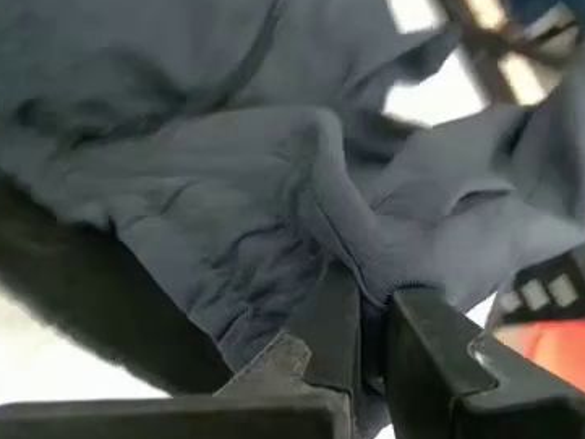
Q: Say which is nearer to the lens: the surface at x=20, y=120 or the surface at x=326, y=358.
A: The surface at x=326, y=358.
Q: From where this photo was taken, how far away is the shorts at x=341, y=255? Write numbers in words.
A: One hundred seven millimetres.
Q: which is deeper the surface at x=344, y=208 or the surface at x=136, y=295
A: The surface at x=136, y=295.
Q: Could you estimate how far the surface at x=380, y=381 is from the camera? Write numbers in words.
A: Ninety-five millimetres.
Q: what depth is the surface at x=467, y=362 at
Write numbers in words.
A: Sixty-five millimetres.
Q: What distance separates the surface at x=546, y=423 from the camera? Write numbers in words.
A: Thirty-nine millimetres.
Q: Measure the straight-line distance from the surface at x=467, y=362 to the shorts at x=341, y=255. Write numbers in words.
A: Forty-five millimetres.
